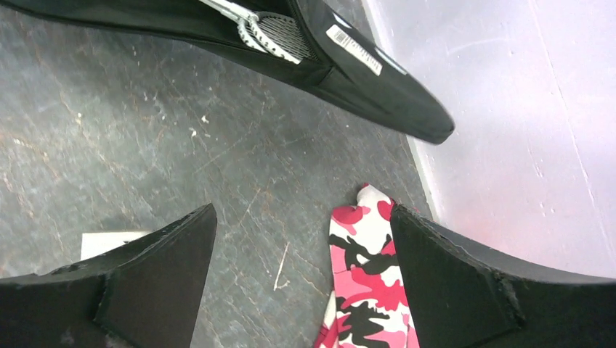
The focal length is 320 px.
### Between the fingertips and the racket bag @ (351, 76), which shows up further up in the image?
the racket bag @ (351, 76)

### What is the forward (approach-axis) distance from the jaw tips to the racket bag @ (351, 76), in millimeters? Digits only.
160

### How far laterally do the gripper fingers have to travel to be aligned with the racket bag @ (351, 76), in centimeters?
right: 4.1

